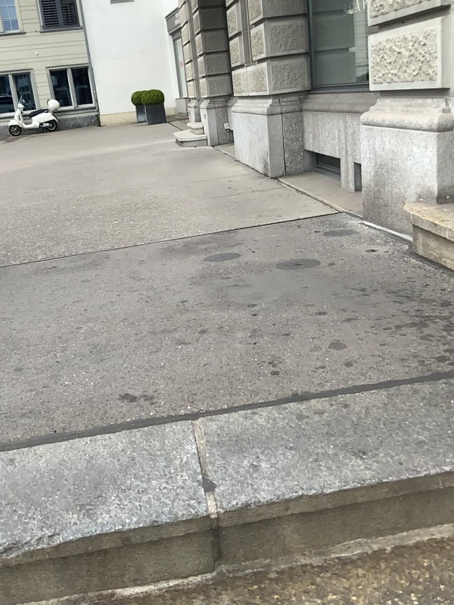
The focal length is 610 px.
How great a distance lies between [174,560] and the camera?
3.98 ft

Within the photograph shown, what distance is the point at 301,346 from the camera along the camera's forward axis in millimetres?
1832

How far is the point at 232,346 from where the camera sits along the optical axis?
6.22ft

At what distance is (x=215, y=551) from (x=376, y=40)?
2701 millimetres

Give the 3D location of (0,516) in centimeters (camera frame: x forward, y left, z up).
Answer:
(118, 43, -41)

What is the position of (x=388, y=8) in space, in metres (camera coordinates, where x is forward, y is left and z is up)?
(2.89, -0.77, 1.40)

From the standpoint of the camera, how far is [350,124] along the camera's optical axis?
164 inches

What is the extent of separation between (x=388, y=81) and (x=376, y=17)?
36 centimetres

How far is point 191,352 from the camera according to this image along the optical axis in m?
1.89

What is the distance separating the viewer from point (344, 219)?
145 inches

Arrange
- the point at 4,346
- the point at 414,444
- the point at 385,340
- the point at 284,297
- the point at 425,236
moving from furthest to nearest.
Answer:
the point at 425,236 → the point at 284,297 → the point at 4,346 → the point at 385,340 → the point at 414,444

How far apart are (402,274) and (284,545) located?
145 cm

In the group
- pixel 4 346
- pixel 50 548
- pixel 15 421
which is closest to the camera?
pixel 50 548

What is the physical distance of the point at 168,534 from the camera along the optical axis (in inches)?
46.0

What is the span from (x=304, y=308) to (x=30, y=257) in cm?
220

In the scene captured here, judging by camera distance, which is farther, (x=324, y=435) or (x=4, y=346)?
(x=4, y=346)

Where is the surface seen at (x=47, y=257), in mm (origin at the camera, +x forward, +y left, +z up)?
(3670, 1085, 274)

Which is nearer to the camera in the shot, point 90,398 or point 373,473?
point 373,473

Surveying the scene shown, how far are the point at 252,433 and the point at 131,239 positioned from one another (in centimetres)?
265

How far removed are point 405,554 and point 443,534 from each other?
10 centimetres

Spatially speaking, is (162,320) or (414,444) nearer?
(414,444)

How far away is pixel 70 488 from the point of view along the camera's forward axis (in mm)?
1250

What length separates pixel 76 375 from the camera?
5.90ft
